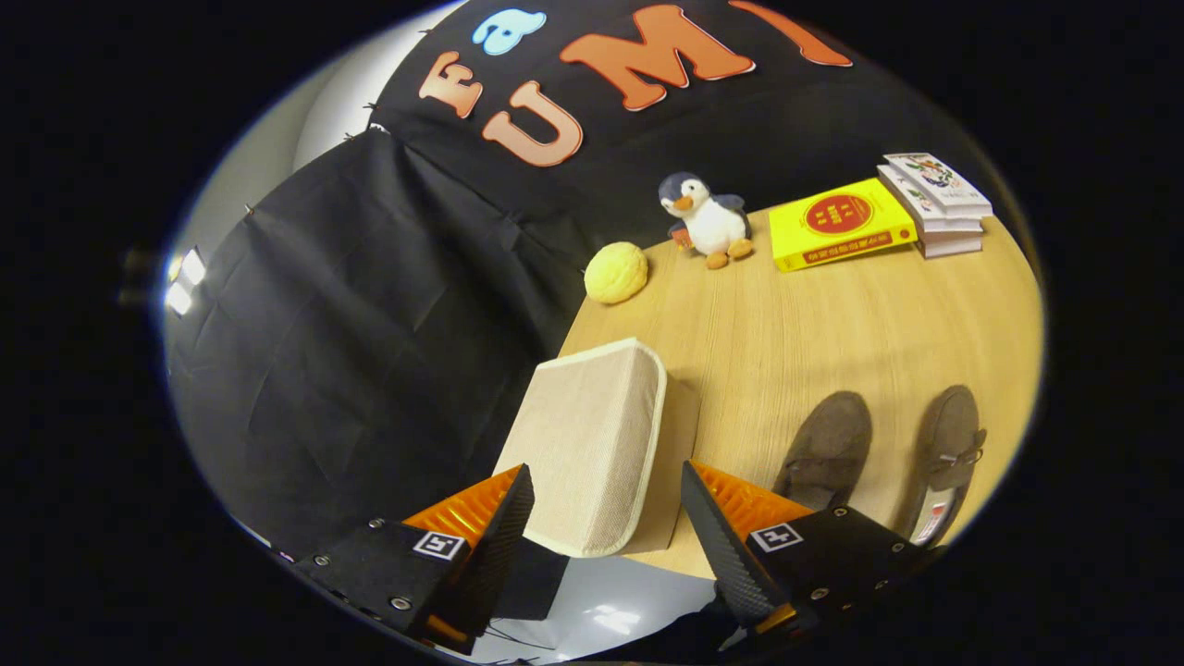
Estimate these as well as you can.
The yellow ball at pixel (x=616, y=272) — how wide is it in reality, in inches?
6.2 inches or so.
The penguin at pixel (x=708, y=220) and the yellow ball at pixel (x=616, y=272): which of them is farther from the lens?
That's the yellow ball.
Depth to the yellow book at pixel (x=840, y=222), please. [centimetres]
The depth is 34.4 centimetres.
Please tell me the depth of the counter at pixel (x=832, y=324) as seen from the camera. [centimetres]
Its depth is about 32.9 centimetres.
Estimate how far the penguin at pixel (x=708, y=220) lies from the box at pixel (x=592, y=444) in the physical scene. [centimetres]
About 51.5 centimetres, straight-line.
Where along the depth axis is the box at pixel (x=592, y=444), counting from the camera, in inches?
The depth is 11.1 inches.
